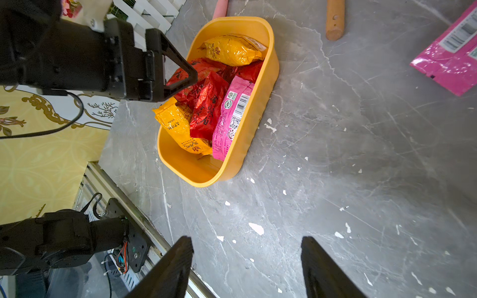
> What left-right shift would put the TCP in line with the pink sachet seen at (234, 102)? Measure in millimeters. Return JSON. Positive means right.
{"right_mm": -14}
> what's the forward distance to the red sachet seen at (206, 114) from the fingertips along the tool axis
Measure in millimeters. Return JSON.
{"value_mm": 194}
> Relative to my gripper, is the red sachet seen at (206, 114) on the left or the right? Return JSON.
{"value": "left"}
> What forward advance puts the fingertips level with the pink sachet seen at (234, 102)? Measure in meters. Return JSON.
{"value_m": 0.191}
